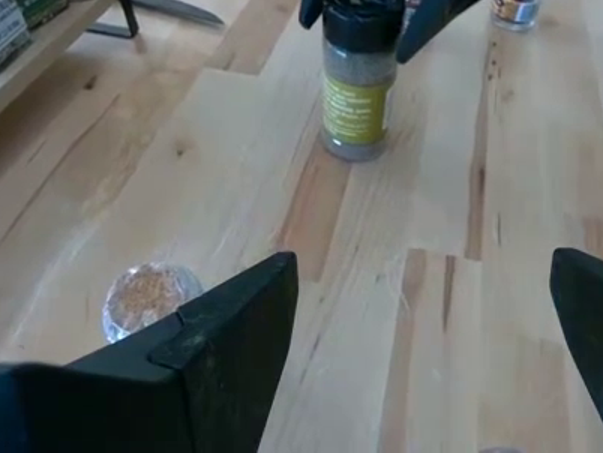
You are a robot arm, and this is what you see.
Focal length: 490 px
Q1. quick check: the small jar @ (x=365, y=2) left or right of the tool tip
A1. Left.

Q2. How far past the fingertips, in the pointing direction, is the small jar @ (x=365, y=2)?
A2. 17.3 centimetres.

